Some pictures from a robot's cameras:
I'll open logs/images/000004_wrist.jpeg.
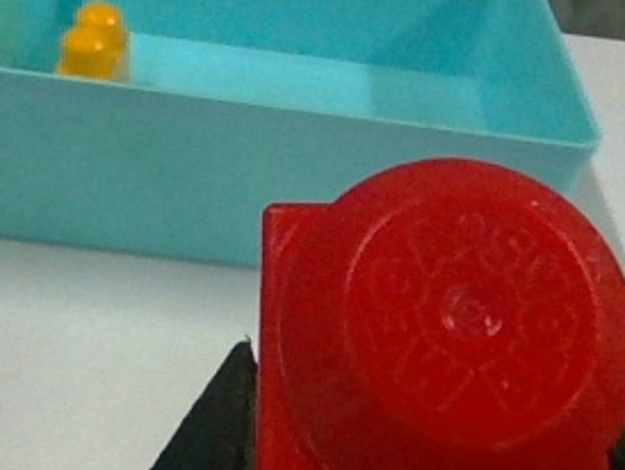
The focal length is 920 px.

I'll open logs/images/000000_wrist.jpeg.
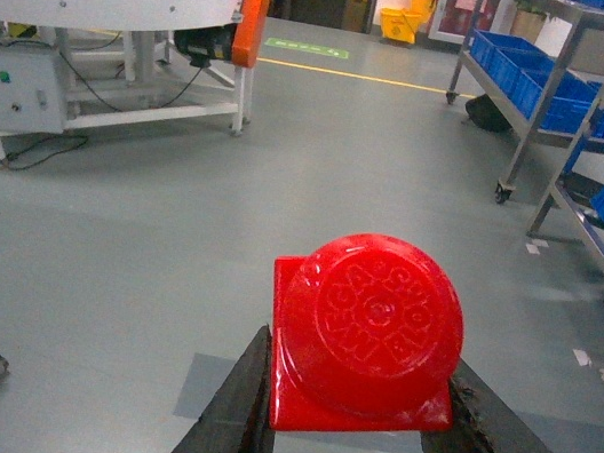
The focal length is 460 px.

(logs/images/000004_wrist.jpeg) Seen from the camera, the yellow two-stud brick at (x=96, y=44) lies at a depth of 483 mm.
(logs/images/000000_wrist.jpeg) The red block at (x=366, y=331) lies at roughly 70 mm from the camera.
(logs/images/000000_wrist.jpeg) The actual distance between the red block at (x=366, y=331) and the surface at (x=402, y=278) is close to 11 mm.
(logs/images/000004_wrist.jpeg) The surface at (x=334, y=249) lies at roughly 75 mm from the camera.
